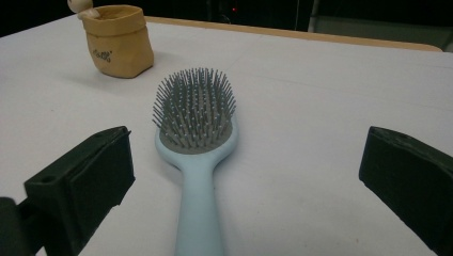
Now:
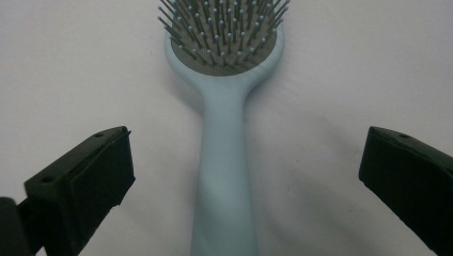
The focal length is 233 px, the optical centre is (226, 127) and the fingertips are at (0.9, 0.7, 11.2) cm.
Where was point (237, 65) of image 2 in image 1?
[206, 146]
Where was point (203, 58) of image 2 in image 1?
[182, 142]
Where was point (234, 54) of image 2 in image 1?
[203, 139]
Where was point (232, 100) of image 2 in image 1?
[203, 169]
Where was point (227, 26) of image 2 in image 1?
[197, 120]
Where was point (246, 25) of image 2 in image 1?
[210, 118]
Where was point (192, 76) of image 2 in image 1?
[174, 156]
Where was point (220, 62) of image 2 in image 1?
[194, 145]
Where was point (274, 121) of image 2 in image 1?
[237, 185]
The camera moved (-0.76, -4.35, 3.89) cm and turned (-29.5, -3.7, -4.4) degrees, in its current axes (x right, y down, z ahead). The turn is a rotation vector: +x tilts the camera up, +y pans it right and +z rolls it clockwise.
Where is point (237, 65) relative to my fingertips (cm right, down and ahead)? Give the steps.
In image 1: (206, 146)
Lens distortion: small
With the camera's turn undone = (206, 146) rotated by (29.5, 3.7, 4.4) degrees = (224, 18)
Disparity in y = 18 - 65 = -47 px
Pixels from centre = 18 - 127 = -109 px
Depth = (focal length * move down - pixels from centre * move ahead) / disparity = (233 * (-4.35) - (-109) * 3.89) / (-47) = (-1013.55 - (-424.01)) / (-47) = -589.54 / (-47) = 12.5 cm
Right of the camera = (x - centre x) * depth / focal length = (237 - 226) * 12.5 / 233 = 0.6 cm
Down from the camera = (y - centre y) * depth / focal length = (65 - 127) * 12.5 / 233 = -3.3 cm
Offset = (right, down, depth) - fingertips = (0.6, -3.3, 12.5) - (0.9, 0.7, 11.2) = (-0.3, -4.0, 1.3) cm
Between the fingers? no
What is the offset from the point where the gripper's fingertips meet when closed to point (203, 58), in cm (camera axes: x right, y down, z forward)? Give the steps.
In image 1: (182, 142)
Lens distortion: small
With the camera's turn undone = (182, 142) rotated by (29.5, 3.7, 4.4) degrees = (198, 11)
Disparity in y = 11 - 58 = -47 px
Pixels from centre = 11 - 127 = -116 px
Depth = (focal length * move down - pixels from centre * move ahead) / disparity = (233 * (-4.35) - (-116) * 3.89) / (-47) = (-1013.55 - (-451.24)) / (-47) = -562.31 / (-47) = 12.0 cm
Right of the camera = (x - centre x) * depth / focal length = (203 - 226) * 12.0 / 233 = -1.2 cm
Down from the camera = (y - centre y) * depth / focal length = (58 - 127) * 12.0 / 233 = -3.6 cm
Offset = (right, down, depth) - fingertips = (-1.2, -3.6, 12.0) - (0.9, 0.7, 11.2) = (-2.1, -4.3, 0.8) cm
Between the fingers? no
